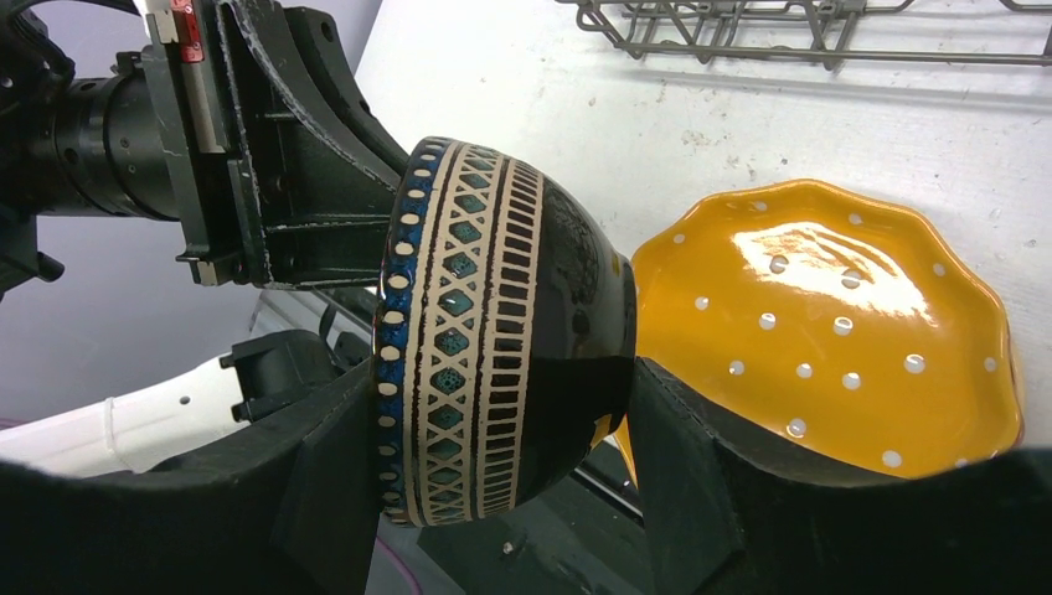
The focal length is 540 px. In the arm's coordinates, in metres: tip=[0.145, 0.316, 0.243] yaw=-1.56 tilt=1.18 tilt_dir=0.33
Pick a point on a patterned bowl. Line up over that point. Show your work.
Patterned bowl: at (505, 321)
Where the gripper would land: (744, 387)
Error right in the picture ≈ 0.023 m (measured parallel to the ground, though from here the point appears left of the landing spot)
Error up in the picture ≈ 0.006 m
Picture right, in the arm's axes = (cos(yaw), sin(yaw)) = (cos(-1.56), sin(-1.56)) = (0.011, -1.000)
Picture up, in the arm's axes = (-sin(yaw), cos(yaw)) = (1.000, 0.011)
Move = error right × picture right + error up × picture up = 0.023 × (0.011, -1.000) + 0.006 × (1.000, 0.011) = (0.006, -0.023) m
New position = tip + move = (0.145, 0.316) + (0.006, -0.023) = (0.151, 0.293) m
Length of the move = √(0.006² + (-0.023)²) = 0.024 m
Lined up before moving (within 0.02 m)? 0.024 ≥ 0.02, so no
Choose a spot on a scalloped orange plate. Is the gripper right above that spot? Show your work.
Scalloped orange plate: at (820, 316)
Where the gripper would land: (744, 387)
Error right in the picture ≈ 0.053 m
Error up in the picture ≈ 0.034 m
Picture right, in the arm's axes = (cos(yaw), sin(yaw)) = (cos(-1.56), sin(-1.56)) = (0.011, -1.000)
Picture up, in the arm's axes = (-sin(yaw), cos(yaw)) = (1.000, 0.011)
Move = error right × picture right + error up × picture up = 0.053 × (0.011, -1.000) + 0.034 × (1.000, 0.011) = (0.035, -0.053) m
New position = tip + move = (0.145, 0.316) + (0.035, -0.053) = (0.180, 0.263) m
Length of the move = √(0.035² + (-0.053)²) = 0.064 m
Lined up (within 0.02 m)? 0.064 ≥ 0.02, so no
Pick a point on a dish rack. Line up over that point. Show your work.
Dish rack: at (648, 27)
Where the gripper would land: (744, 387)
Error right in the picture ≈ -0.049 m
Error up in the picture ≈ 0.279 m
Picture right, in the arm's axes = (cos(yaw), sin(yaw)) = (cos(-1.56), sin(-1.56)) = (0.011, -1.000)
Picture up, in the arm's axes = (-sin(yaw), cos(yaw)) = (1.000, 0.011)
Move = error right × picture right + error up × picture up = -0.049 × (0.011, -1.000) + 0.279 × (1.000, 0.011) = (0.278, 0.052) m
New position = tip + move = (0.145, 0.316) + (0.278, 0.052) = (0.423, 0.368) m
Length of the move = √(0.278² + 0.052²) = 0.283 m
Lined up before moving (within 0.02 m)? 0.283 ≥ 0.02, so no
